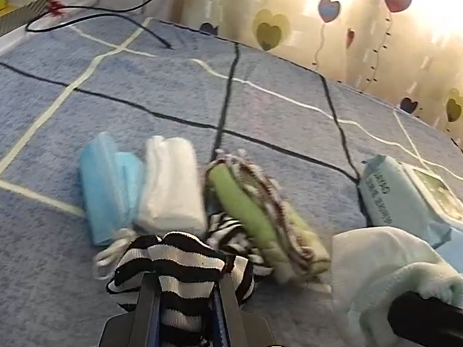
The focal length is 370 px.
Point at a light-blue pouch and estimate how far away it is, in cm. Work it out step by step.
Location: (112, 176)
Edges: (83, 191), (142, 182)
Span in pixels = √((142 - 83)² + (191 - 182)²) = 60 px
True span ≈ 4.3 cm
Distance = focal length · true span / span in pixels = 370 · 4.3 / 60 = 26.5 cm
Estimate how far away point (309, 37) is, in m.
0.60
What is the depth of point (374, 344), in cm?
13.3
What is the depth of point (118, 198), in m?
0.24
